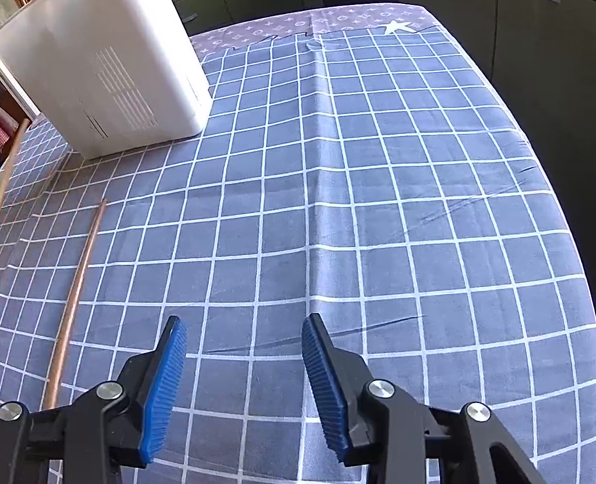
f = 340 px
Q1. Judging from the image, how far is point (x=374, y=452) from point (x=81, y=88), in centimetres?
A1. Looks like 27 centimeters.

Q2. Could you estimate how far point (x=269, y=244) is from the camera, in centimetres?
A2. It's about 18 centimeters away.

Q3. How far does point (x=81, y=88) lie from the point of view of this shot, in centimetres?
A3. Somewhere near 20 centimeters.

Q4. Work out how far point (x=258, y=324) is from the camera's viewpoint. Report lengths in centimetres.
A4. The depth is 16 centimeters.

